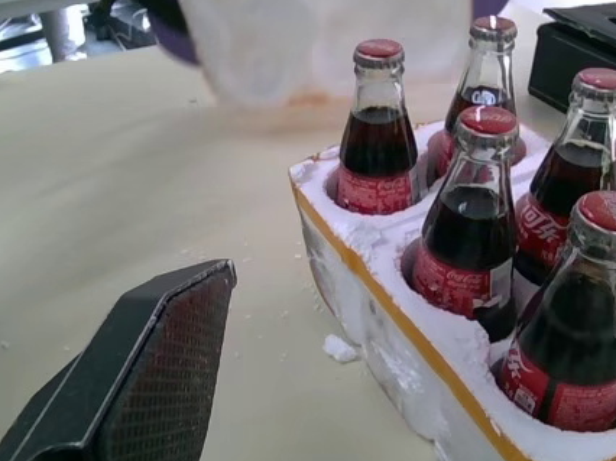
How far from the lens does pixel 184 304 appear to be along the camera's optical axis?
0.079 metres

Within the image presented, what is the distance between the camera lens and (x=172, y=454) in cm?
7.4

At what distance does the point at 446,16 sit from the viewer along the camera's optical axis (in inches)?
20.32

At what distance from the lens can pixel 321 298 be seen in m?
0.417

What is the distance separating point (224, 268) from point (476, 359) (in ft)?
0.610

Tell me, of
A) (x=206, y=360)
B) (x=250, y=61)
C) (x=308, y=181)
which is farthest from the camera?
(x=250, y=61)

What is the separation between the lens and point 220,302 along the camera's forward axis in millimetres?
94

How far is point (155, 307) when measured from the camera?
7.5 cm

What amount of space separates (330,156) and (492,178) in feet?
0.477

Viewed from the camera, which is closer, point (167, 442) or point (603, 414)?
point (167, 442)

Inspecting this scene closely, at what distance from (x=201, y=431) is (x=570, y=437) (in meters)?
0.181

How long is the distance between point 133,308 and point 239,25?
1.524 feet

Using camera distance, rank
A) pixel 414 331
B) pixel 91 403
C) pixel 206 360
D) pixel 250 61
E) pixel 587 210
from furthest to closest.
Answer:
1. pixel 250 61
2. pixel 414 331
3. pixel 587 210
4. pixel 206 360
5. pixel 91 403

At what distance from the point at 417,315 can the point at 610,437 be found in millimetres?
96

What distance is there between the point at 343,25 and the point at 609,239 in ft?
1.234

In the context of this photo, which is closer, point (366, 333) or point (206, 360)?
point (206, 360)

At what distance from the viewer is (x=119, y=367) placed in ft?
0.214

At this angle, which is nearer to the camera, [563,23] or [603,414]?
[603,414]

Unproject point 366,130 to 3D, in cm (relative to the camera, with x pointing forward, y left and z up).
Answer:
(32.3, -3.3, 5.6)

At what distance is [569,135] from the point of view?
0.289 metres

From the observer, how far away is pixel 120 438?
61mm

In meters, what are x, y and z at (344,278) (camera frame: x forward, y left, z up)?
(0.333, -0.022, -0.028)

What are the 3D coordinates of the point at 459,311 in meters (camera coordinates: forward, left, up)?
(0.281, -0.076, -0.041)
